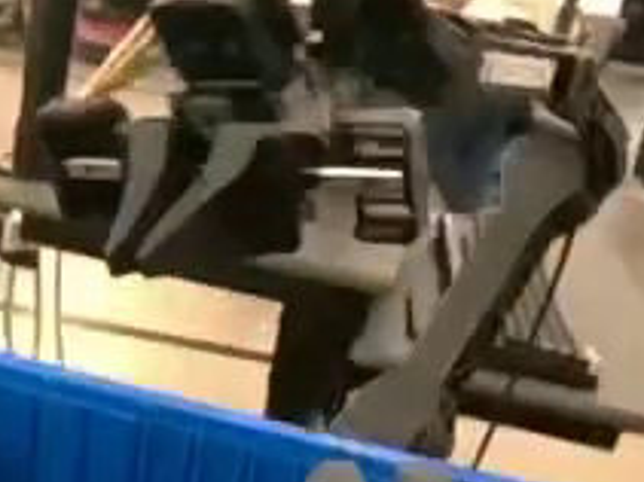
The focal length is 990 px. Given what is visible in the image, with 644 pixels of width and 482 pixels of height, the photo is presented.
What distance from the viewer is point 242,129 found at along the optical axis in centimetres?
45.1

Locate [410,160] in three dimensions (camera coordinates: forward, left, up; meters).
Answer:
(0.445, -0.039, 0.035)

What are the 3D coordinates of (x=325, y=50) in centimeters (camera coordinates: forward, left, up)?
(47.9, -0.1, 8.9)

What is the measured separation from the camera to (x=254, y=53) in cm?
43.8

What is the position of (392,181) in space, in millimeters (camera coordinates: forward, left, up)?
(450, -31, 26)

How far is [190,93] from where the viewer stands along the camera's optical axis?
466 mm

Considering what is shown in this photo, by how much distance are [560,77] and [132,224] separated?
0.336 m

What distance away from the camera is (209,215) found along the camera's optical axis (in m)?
0.443

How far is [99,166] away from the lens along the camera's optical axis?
1.567 feet

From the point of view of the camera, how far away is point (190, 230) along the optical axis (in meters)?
0.441

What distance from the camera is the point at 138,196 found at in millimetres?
452

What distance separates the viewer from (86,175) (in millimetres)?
479

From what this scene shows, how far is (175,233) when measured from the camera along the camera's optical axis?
0.436 metres

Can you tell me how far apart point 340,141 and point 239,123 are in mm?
47
